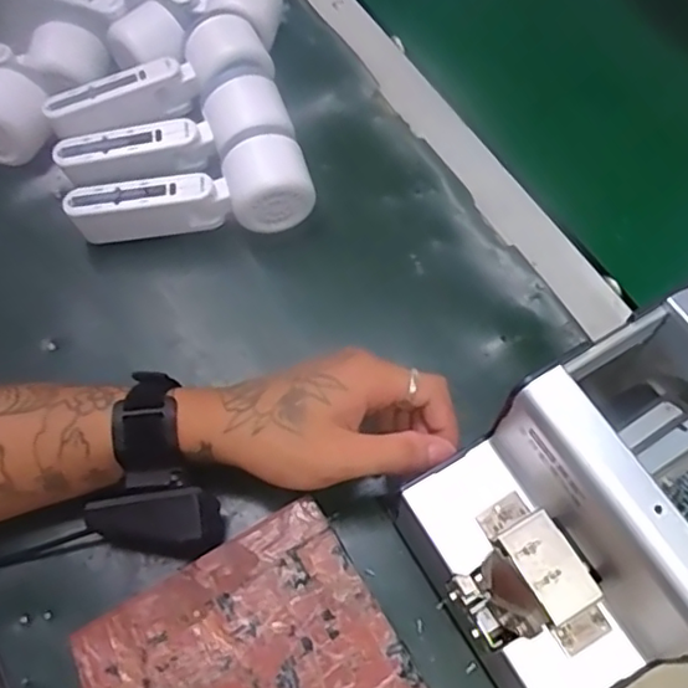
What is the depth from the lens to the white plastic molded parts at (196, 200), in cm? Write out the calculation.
Edge pixels: (83, 235), (308, 171)
True span across the view: about 16.4 cm
Span in the image = sqrt((308 - 83)^2 + (235 - 171)^2) = 234 px
Focal length: about 700 px
Depth = focal length * true span / span in the image = 700 * 16.4 / 234 = 49.1 cm
